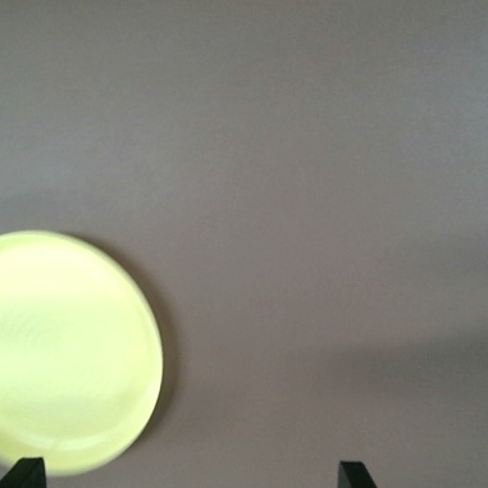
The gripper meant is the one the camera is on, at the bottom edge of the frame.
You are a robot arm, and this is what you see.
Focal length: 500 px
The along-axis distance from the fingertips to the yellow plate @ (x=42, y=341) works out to 0.21 metres.
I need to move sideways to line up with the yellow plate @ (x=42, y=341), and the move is 0.13 metres left.
